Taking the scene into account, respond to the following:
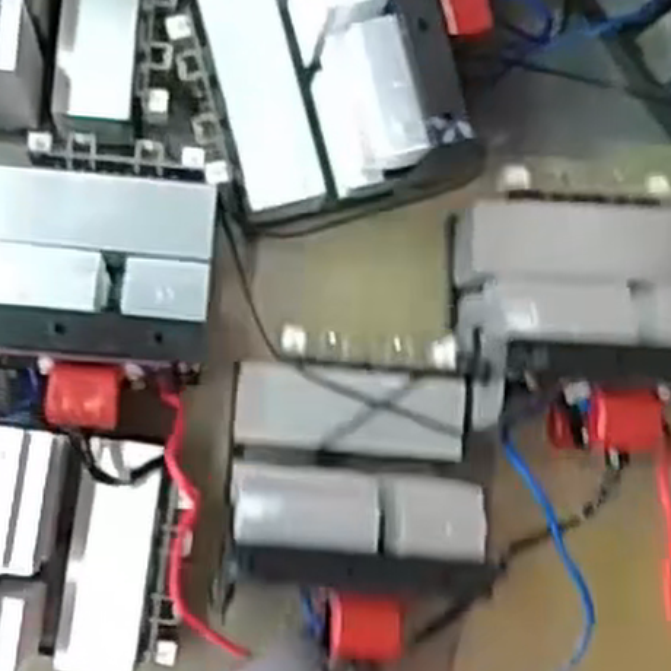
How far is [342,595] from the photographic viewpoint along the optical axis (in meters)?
0.440

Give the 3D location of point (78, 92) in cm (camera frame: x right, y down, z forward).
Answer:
(-11.4, -10.7, 50.9)

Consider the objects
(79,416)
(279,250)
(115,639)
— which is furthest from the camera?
(279,250)

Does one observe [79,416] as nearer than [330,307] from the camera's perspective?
Yes

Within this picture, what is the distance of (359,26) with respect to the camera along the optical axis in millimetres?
478

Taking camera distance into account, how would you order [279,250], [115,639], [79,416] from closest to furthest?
1. [79,416]
2. [115,639]
3. [279,250]

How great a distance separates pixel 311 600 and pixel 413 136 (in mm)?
198

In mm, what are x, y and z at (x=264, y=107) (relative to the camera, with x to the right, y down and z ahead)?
(-32, -103, 518)

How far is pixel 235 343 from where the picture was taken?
55.4 cm

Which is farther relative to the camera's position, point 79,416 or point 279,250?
point 279,250

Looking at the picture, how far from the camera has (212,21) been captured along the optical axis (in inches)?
20.31

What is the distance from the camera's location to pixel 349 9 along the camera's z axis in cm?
48.3

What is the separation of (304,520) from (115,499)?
3.57 inches

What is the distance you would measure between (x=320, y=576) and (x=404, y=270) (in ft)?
0.629

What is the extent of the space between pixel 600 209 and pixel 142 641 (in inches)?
11.31

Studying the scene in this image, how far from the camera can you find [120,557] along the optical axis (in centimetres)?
48.6

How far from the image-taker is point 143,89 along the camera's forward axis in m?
0.514

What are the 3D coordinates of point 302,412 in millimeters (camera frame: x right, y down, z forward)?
(-14, 34, 497)

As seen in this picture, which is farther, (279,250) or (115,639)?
(279,250)

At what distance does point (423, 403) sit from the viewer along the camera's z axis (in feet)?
1.649

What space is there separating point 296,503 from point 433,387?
0.091m

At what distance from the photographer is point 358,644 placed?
0.447 m

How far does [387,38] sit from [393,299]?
14.8cm
